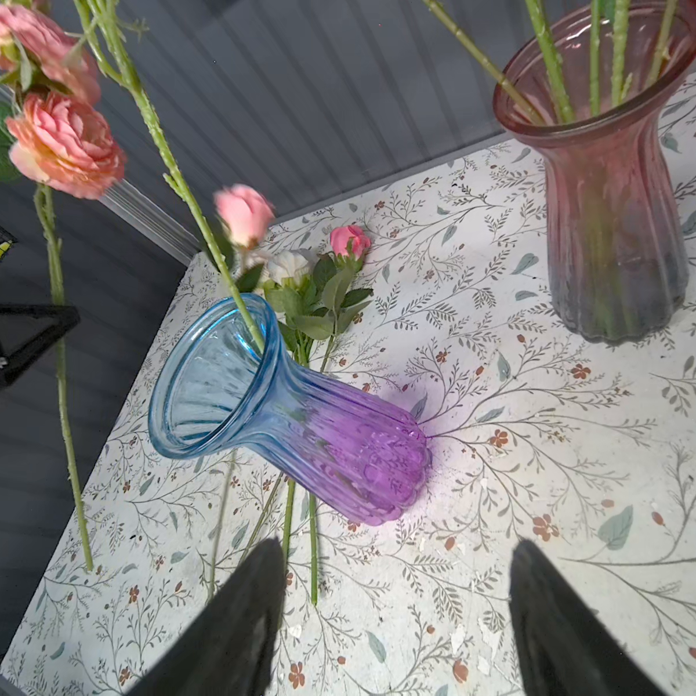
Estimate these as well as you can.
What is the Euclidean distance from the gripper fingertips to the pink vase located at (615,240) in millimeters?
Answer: 240 mm
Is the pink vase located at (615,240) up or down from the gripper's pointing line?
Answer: up
